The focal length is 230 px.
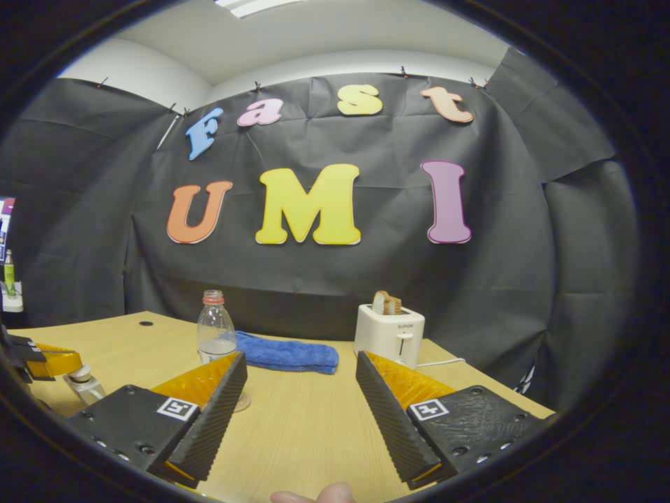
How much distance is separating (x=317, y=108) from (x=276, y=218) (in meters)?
0.60

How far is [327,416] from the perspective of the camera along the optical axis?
0.28 m

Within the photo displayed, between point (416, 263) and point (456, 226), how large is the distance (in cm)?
19.6

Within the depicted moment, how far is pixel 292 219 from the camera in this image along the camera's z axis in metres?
0.77

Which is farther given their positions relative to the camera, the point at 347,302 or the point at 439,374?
the point at 347,302

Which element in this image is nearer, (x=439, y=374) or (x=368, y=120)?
(x=439, y=374)

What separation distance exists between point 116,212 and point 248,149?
80.1 centimetres

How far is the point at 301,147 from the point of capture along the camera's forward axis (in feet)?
2.65

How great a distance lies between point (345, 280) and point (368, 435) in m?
0.53

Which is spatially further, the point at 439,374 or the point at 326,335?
the point at 326,335

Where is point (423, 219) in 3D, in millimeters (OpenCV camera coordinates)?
(285, -118, 691)

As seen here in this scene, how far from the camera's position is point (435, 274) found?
679mm

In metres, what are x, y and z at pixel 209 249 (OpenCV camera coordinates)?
(-0.498, -0.021, 0.822)

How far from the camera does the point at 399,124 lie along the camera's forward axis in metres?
0.74

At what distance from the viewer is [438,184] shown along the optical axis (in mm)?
688

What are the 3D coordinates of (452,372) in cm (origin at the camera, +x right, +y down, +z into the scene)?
(30.6, 31.8, 43.5)

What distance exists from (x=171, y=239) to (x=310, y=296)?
0.72 metres

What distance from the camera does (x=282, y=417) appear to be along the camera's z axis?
260 millimetres

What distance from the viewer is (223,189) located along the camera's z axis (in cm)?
85.1

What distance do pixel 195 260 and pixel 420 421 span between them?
0.98m

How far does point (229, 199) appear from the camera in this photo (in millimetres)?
837
